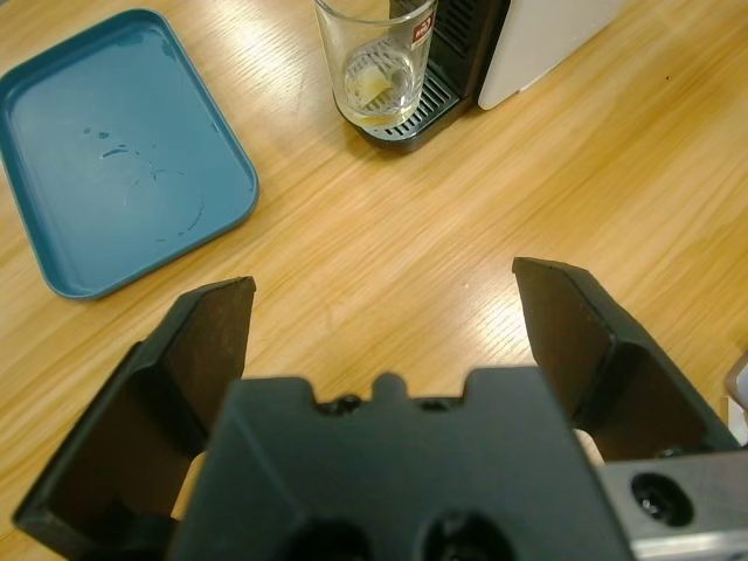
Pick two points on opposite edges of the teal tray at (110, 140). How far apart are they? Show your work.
Actual span ≈ 17.3 cm
Edges: (17, 204), (213, 99)
Apparent span = √((213 − 17)² + (204 − 99)²) = 222 px
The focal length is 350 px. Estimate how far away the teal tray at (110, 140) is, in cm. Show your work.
Distance from the camera = focal length × actual span / apparent span = 350 × 17.3 / 222 = 27.3 cm
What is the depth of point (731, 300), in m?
0.261
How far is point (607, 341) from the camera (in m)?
0.075
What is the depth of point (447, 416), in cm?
5.1
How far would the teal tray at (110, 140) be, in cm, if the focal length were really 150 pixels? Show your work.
Distance from the camera = focal length × actual span / apparent span = 150 × 17.3 / 222 = 11.7 cm
